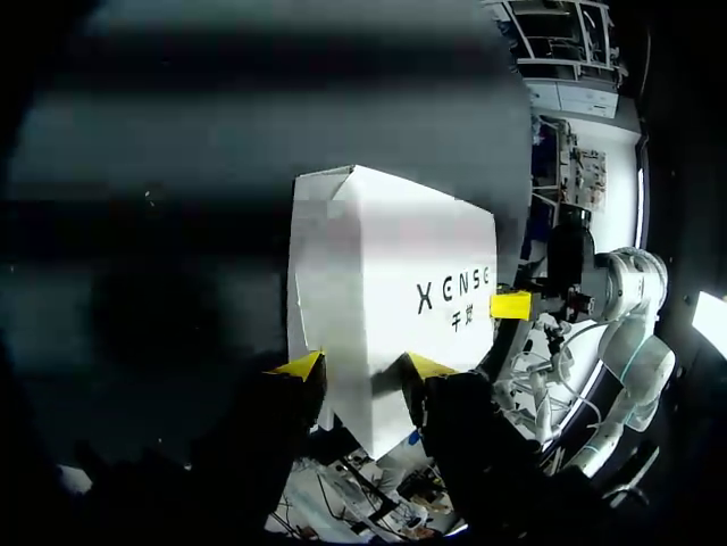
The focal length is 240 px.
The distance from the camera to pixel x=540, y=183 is 320.2 centimetres.
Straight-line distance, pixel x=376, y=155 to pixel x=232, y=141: 9.2 centimetres.
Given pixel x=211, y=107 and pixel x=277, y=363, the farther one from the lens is pixel x=277, y=363.
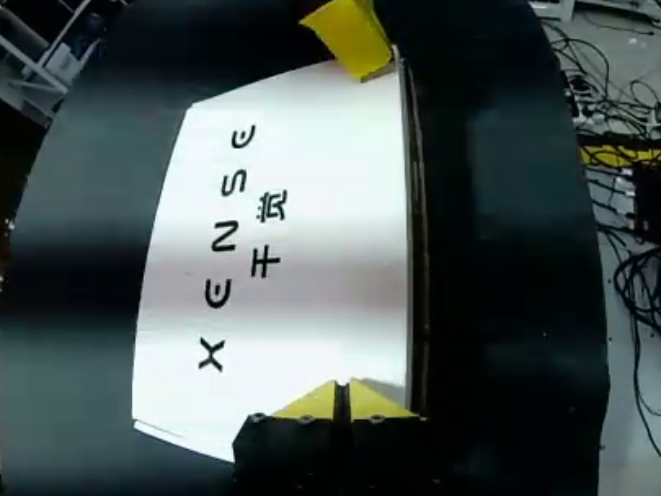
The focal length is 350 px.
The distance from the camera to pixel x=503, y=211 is 15.4 centimetres.
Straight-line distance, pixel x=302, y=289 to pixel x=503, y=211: 10.5 centimetres.
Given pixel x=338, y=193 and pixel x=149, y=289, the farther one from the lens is pixel x=149, y=289.
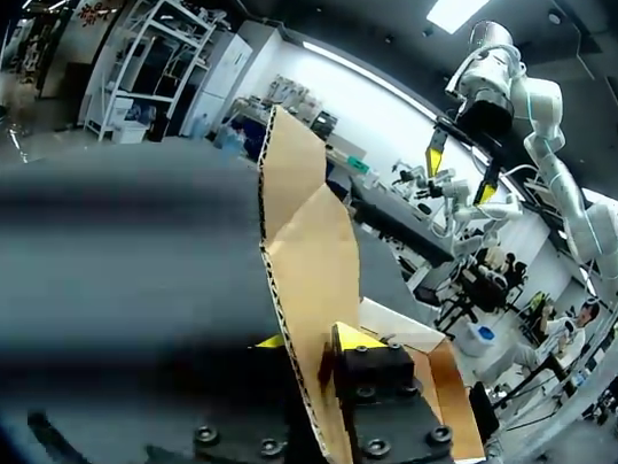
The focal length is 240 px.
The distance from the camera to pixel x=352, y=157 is 430.7 centimetres.
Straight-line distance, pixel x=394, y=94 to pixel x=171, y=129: 422.1 centimetres.
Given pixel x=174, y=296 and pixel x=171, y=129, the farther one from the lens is pixel x=171, y=129.
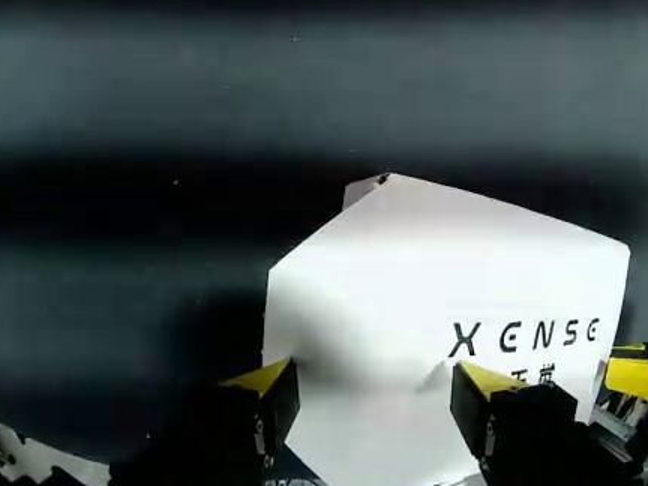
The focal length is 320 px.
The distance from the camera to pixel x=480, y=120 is 14.8 centimetres.
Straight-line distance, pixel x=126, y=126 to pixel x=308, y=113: 8.6 centimetres.
